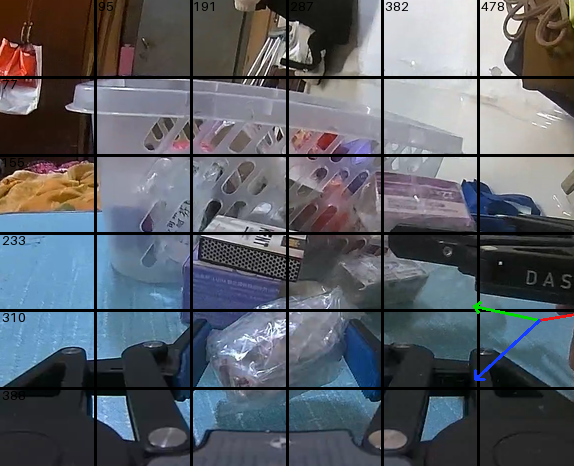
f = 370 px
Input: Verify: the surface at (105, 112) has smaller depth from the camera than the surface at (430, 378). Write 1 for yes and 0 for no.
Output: 0
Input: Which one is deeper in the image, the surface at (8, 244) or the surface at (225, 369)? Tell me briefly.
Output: The surface at (8, 244) is deeper.
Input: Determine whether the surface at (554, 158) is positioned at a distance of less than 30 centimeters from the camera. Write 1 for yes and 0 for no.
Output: 0
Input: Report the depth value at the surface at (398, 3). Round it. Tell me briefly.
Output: 106 centimeters.
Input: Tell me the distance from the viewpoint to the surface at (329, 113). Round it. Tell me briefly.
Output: The depth is 21 centimeters.
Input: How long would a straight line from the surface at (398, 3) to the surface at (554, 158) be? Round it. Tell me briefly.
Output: Around 77 centimeters.
